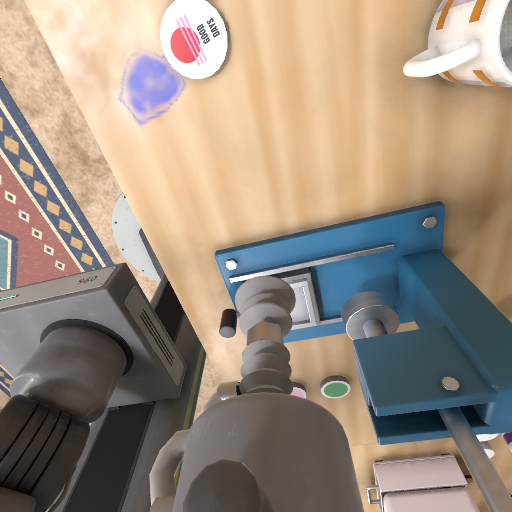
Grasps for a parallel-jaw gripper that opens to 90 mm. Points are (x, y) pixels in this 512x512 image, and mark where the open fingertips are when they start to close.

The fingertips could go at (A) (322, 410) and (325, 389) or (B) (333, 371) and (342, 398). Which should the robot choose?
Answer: B

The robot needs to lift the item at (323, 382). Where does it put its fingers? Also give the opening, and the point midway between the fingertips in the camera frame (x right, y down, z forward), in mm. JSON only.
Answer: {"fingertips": [[313, 388], [356, 382]], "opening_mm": 76, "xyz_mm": [140, 230, 534]}

